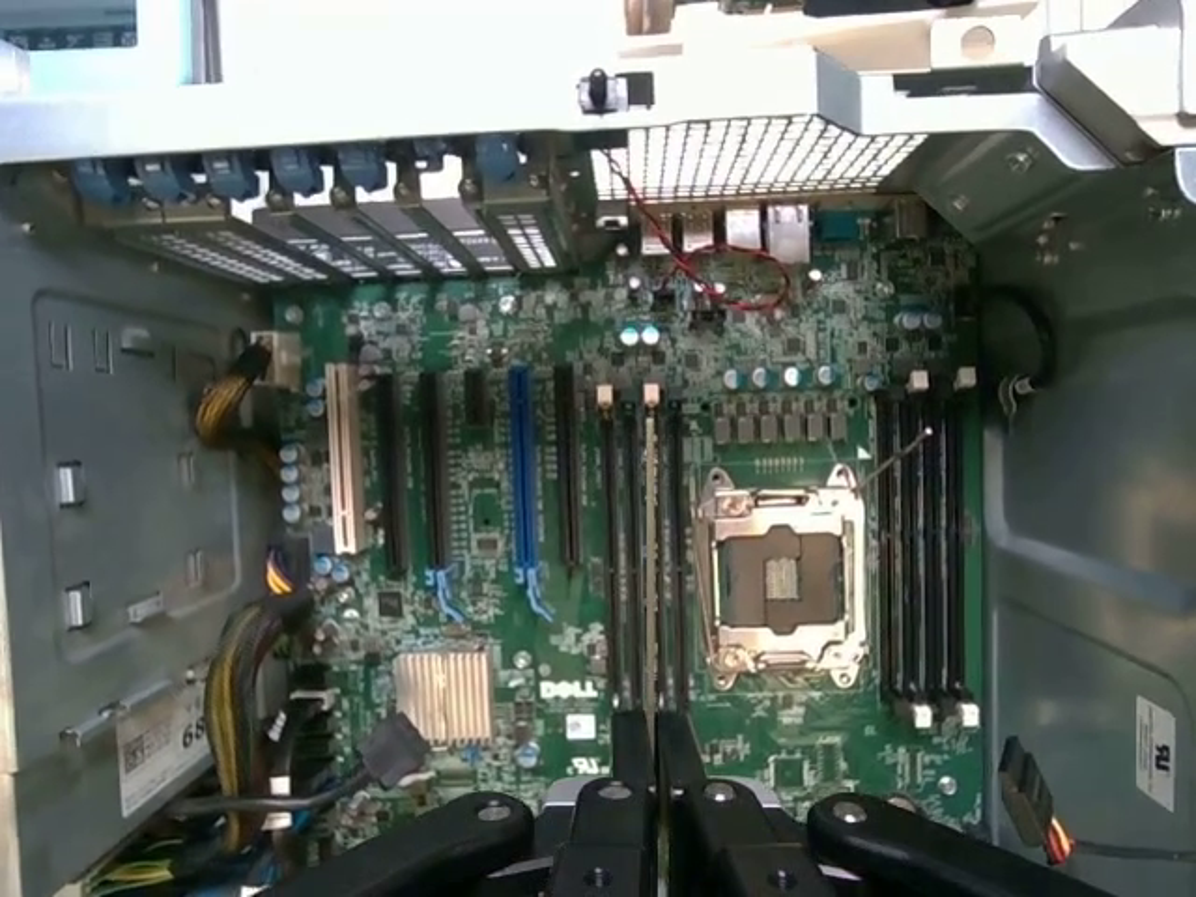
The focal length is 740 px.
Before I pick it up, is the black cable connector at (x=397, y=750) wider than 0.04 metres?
No

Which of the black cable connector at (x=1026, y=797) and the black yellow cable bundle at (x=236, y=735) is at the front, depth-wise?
The black cable connector, I think.

